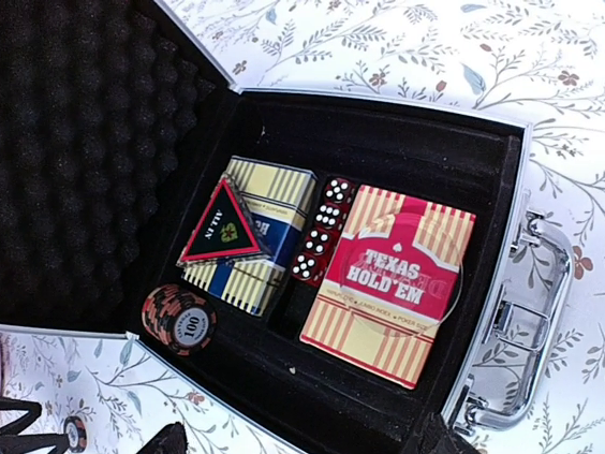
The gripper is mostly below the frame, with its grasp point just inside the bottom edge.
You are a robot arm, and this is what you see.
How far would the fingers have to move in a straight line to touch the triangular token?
14.5 cm.

